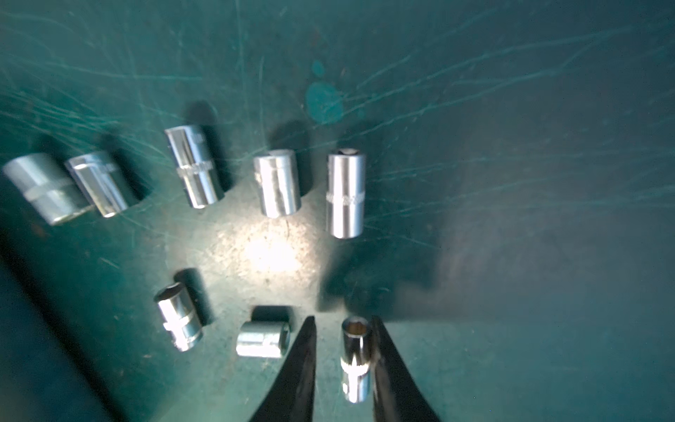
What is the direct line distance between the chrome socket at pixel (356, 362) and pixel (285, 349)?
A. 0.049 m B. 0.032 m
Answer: B
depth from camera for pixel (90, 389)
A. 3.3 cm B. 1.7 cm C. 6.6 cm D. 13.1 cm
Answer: D
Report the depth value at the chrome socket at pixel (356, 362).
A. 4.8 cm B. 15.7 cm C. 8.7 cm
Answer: C
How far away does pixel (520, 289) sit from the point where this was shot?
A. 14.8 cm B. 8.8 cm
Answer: B
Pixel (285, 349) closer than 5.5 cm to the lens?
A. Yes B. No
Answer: B
